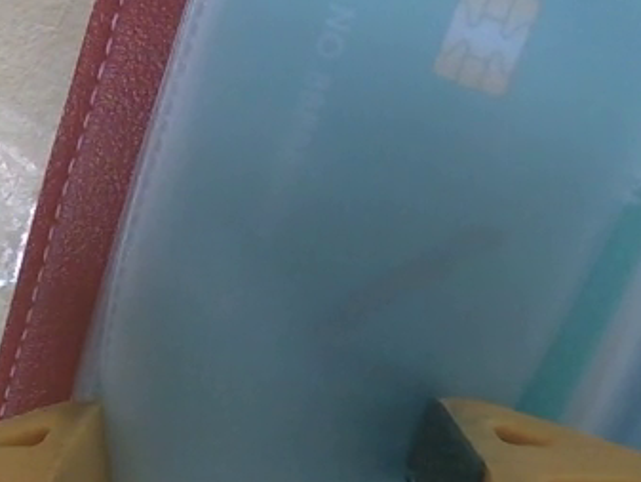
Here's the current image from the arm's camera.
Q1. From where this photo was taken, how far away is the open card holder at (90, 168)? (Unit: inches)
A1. approx. 3.5 inches

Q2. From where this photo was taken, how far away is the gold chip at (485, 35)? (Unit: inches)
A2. approx. 3.1 inches

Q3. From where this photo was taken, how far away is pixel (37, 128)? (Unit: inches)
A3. approx. 3.6 inches

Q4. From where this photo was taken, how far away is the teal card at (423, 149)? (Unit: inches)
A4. approx. 3.3 inches

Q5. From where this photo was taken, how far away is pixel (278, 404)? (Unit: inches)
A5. approx. 3.6 inches

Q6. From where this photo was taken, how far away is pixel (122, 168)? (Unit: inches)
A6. approx. 3.5 inches

